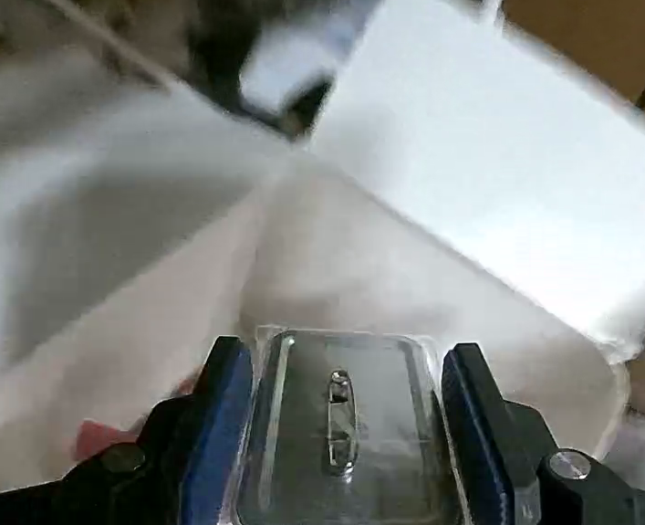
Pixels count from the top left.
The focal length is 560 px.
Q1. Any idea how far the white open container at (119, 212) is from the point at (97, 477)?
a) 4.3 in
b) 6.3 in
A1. a)

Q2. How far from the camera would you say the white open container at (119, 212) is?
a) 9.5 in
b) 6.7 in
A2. b)

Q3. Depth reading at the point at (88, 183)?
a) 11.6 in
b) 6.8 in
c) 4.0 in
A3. b)

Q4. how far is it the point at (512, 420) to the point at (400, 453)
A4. 1.0 in

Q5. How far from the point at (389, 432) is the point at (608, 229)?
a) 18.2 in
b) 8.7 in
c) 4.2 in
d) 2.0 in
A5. c)

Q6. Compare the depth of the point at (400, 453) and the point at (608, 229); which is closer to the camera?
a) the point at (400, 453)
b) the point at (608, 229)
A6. a)

